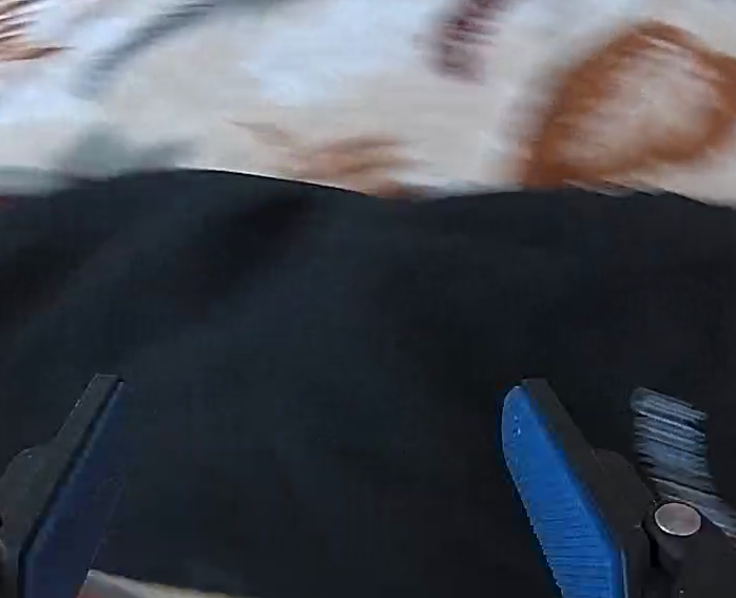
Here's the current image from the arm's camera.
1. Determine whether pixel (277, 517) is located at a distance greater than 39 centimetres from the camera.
nope
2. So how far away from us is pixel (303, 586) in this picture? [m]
0.199
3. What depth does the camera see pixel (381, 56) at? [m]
0.345
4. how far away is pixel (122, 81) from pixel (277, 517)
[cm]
29.4
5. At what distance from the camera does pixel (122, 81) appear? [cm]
37.0
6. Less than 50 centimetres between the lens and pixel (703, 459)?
yep
